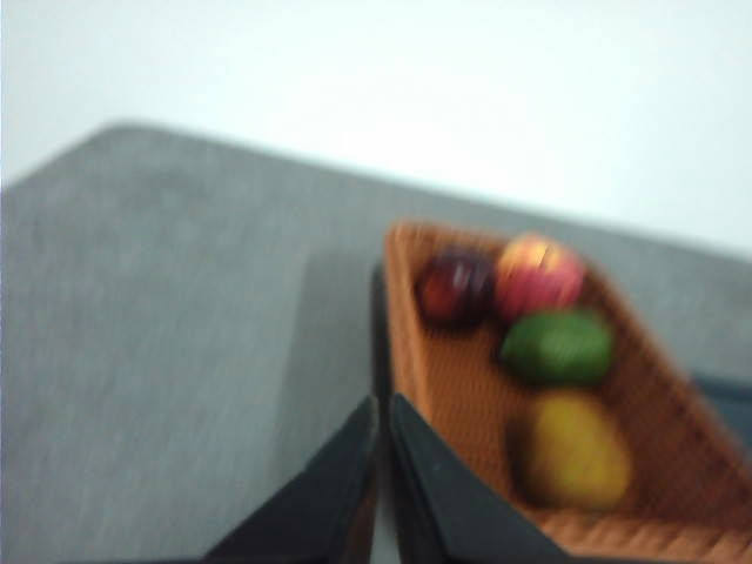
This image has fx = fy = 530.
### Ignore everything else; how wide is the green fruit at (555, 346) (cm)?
5.1 cm

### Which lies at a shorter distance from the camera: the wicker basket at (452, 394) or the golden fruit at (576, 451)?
The golden fruit

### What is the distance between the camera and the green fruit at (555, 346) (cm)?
36.2 cm

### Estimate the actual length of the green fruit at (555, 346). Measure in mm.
77 mm

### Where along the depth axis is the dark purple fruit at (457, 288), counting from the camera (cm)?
39.4 cm

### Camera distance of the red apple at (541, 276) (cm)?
40.4 cm

